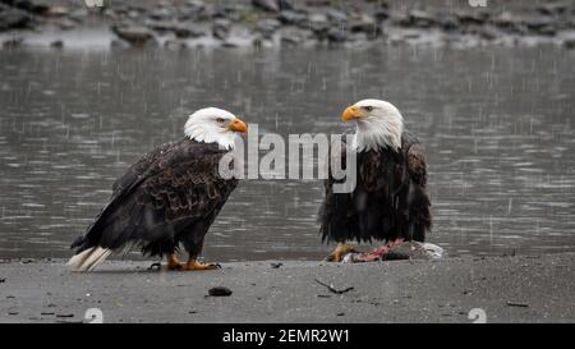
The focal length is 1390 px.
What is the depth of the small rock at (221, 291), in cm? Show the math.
Edge pixels: (207, 292), (232, 292)
Physical size ≈ 15.3 cm
Apparent size = 232 − 207 = 25 px
Distance = focal length × physical size ÷ apparent size = 1390 × 15.3 ÷ 25 = 850.7 cm
